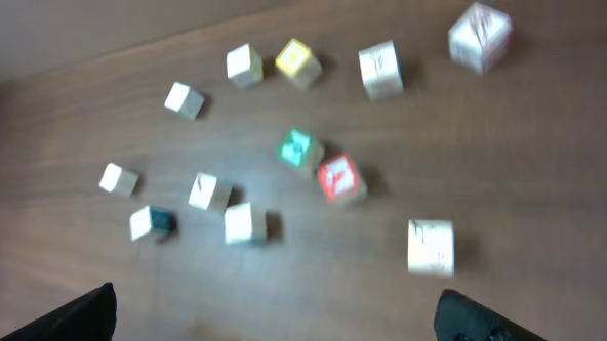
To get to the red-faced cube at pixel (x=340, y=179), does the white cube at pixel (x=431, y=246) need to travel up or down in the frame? Up.
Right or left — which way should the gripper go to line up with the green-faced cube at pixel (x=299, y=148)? Right.
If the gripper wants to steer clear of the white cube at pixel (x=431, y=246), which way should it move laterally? Left.
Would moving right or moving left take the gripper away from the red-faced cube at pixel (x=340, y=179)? Left.
